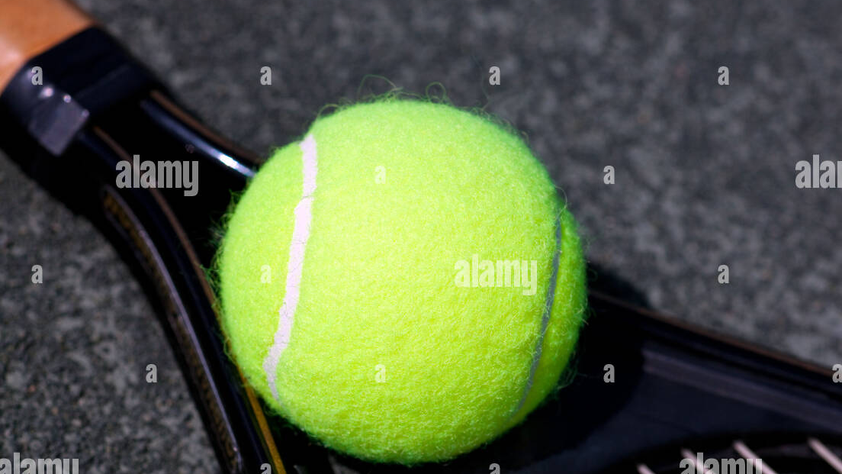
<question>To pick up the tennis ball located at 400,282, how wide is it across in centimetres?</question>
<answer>approx. 6.7 centimeters</answer>
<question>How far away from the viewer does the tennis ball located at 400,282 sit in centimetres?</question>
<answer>approx. 24.3 centimeters</answer>
